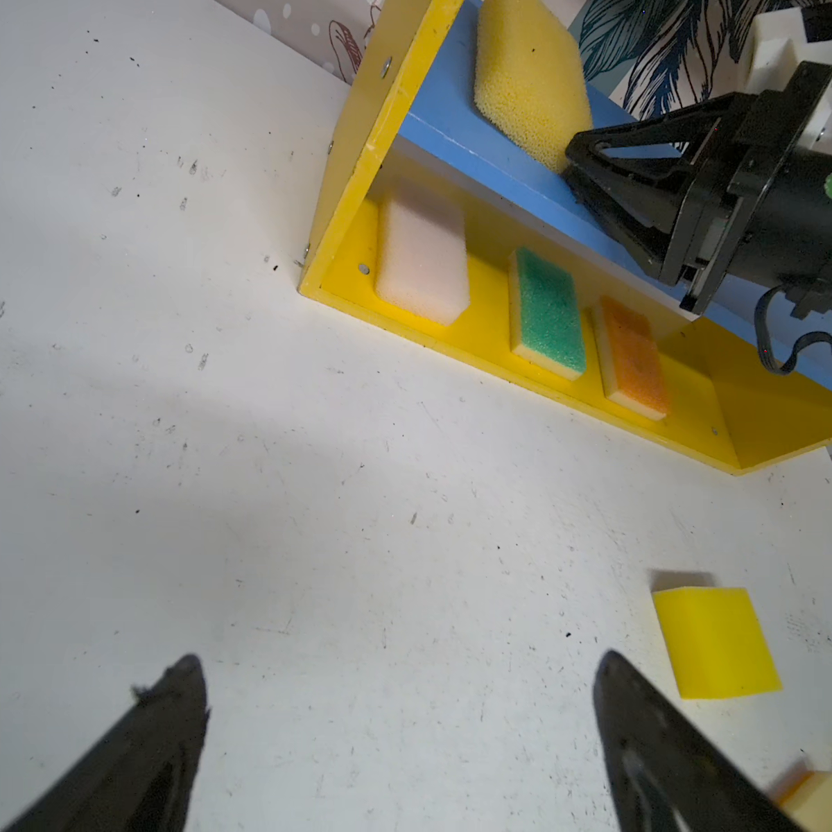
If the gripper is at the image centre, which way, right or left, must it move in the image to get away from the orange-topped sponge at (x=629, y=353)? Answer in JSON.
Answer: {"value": "left"}
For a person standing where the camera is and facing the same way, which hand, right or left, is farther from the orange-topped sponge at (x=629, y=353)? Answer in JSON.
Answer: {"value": "left"}
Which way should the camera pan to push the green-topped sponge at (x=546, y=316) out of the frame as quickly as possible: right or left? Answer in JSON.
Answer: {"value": "left"}
